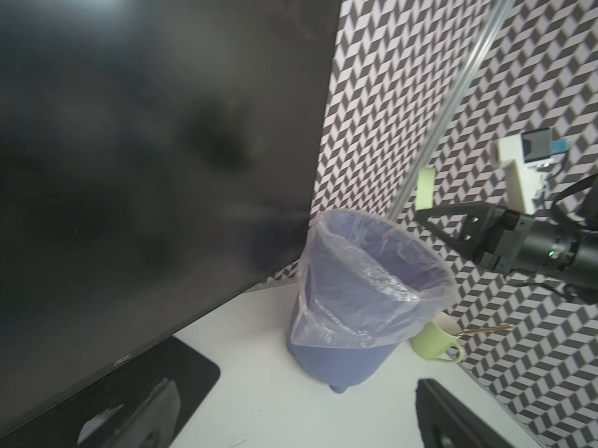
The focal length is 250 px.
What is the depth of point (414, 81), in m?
0.603
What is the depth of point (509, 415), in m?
0.582
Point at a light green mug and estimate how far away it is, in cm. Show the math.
Pixel: (434, 339)
Edge pixels: (426, 359), (458, 327)
Size in the image = √((458 − 426)² + (359 − 327)²) = 45 px
True size ≈ 10.8 cm
Depth = focal length × true size ÷ size in the image = 250 × 10.8 ÷ 45 = 60.0 cm
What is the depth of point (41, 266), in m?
0.168
